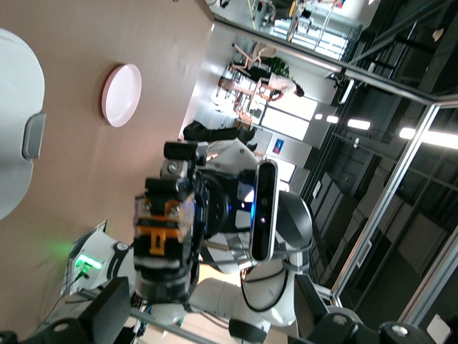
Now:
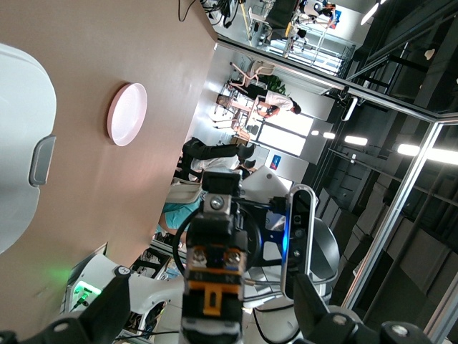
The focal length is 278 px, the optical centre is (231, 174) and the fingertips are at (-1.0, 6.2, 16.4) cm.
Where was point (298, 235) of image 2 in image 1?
[263, 203]
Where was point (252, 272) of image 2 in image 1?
[230, 241]
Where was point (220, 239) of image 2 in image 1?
[168, 195]
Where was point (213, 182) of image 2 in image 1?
[173, 151]
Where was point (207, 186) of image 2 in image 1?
[168, 154]
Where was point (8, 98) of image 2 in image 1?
out of view
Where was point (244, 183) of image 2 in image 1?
[219, 157]
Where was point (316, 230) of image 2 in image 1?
[288, 202]
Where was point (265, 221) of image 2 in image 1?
[237, 192]
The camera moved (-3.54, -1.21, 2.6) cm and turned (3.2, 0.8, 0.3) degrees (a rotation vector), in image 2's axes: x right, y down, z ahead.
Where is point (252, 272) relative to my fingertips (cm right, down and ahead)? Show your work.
In image 1: (230, 241)
Lens distortion: small
Without the rotation = (230, 241) rotated by (-3.2, -0.8, -0.3) degrees = (226, 258)
Shift in x = 226 - 252 = -26 px
Pixels from centre = 226 - 231 = -5 px
Depth = (focal length * move right - pixels from centre * move ahead) / shift = (278 * (-3.54) - (-5) * 2.6) / (-26) = (-984.12 - (-13)) / (-26) = -971.12 / (-26) = 37.4 cm
Right of the camera = (x - centre x) * depth / focal length = (252 - 231) * 37.4 / 278 = 2.8 cm
Down from the camera = (y - centre y) * depth / focal length = (272 - 174) * 37.4 / 278 = 13.2 cm
From the fingertips = (right, down, depth) - fingertips = (2.8, 13.2, 37.4) - (-1.0, 6.2, 16.4) = (3.8, 7.0, 21.0) cm
Between the fingers? no
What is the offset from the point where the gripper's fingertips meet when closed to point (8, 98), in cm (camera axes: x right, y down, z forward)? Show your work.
In image 1: out of view, so can't triangulate
Estimated depth: about 26.1 cm
Right of the camera: about -21.1 cm
Down from the camera: about -7.2 cm
From the fingertips = (right, down, depth) - fingertips = (-21.1, -7.2, 26.1) - (-1.0, 6.2, 16.4) = (-20.1, -13.4, 9.7) cm
Between the fingers? no
